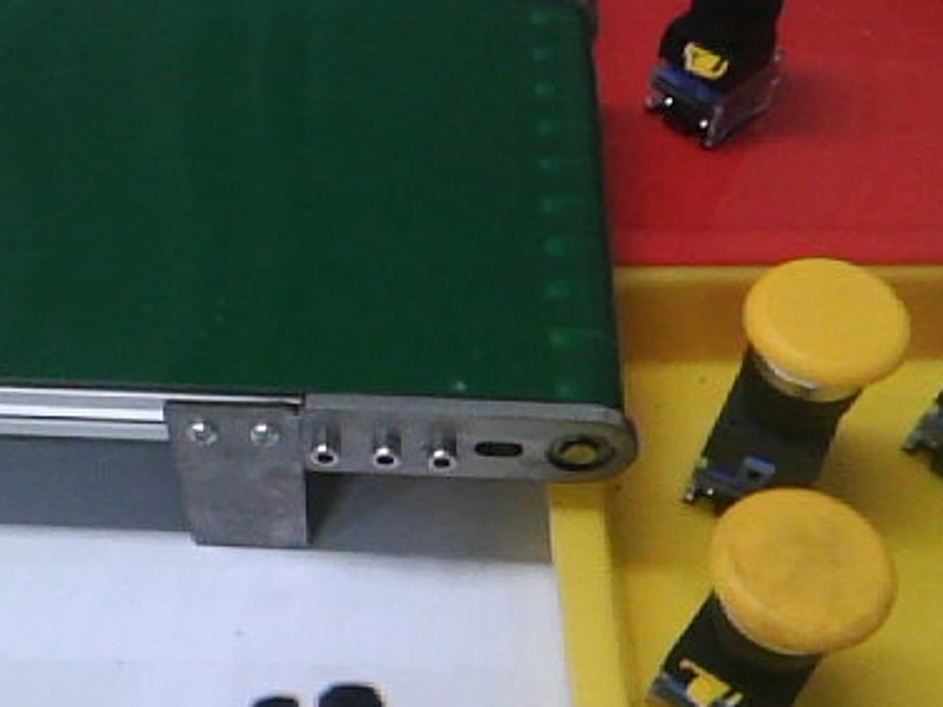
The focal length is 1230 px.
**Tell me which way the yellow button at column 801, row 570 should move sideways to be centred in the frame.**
left

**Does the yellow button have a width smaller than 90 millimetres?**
yes

